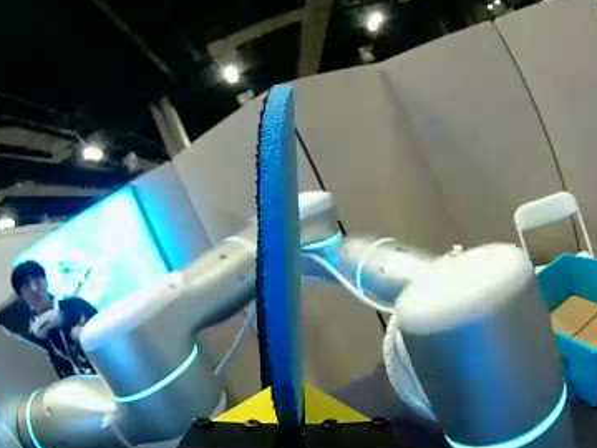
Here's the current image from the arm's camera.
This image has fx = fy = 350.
So how far away from us is pixel x=508, y=151 in this picture? Roughly is fine.
Answer: 6 feet.
Which is the more distant of pixel x=378, y=78 and pixel x=302, y=45?
Answer: Pixel x=302, y=45.
In terms of depth, which comes first from the camera: pixel x=0, y=234 or pixel x=392, y=123?
Answer: Pixel x=392, y=123.
